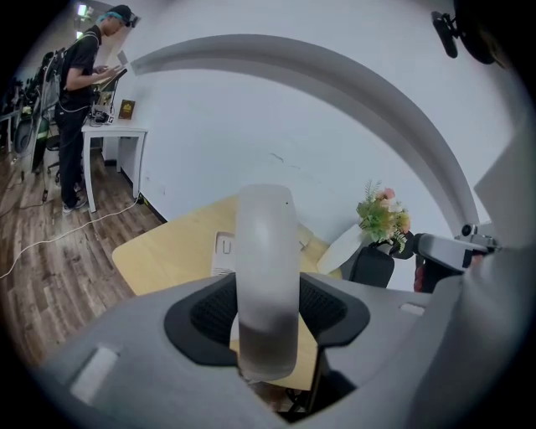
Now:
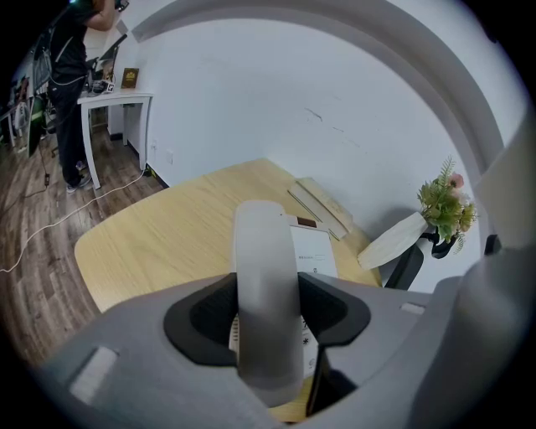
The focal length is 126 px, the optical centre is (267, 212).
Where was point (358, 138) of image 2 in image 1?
[312, 172]
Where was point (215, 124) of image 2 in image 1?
[202, 164]
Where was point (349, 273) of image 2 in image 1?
hidden
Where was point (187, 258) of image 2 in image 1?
[186, 262]
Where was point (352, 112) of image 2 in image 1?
[305, 152]
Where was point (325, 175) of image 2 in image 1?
hidden
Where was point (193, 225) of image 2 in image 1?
[190, 244]
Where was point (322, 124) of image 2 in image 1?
[283, 164]
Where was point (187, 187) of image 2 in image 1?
[184, 219]
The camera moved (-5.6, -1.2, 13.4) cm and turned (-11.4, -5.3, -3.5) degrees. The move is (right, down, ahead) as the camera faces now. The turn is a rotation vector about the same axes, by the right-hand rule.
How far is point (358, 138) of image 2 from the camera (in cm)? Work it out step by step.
Match in image 1: (312, 172)
Lens distortion: too large to triangulate
Estimated depth ~ 36.7 cm
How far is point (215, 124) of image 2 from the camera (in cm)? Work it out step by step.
Match in image 1: (202, 164)
Lens distortion: too large to triangulate
Estimated depth ~ 55.3 cm
